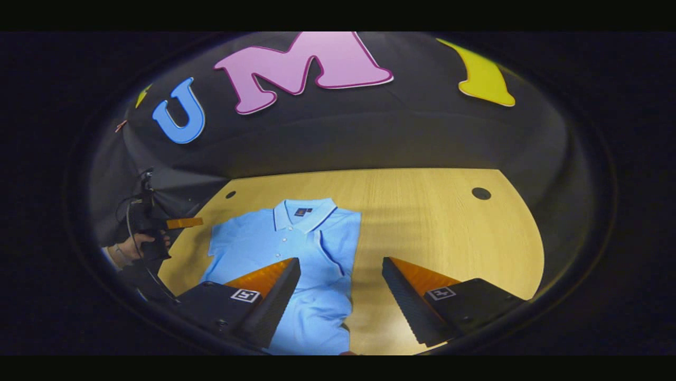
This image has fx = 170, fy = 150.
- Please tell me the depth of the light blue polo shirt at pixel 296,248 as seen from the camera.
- Roughly 0.352m
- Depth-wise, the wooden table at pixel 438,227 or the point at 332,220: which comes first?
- The wooden table at pixel 438,227
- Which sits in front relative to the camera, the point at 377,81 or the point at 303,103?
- The point at 377,81
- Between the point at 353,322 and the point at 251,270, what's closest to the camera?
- The point at 353,322
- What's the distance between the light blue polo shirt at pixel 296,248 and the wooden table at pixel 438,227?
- Roughly 0.324m
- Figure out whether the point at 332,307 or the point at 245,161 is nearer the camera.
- The point at 332,307
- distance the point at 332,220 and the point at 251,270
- Roughly 0.242m
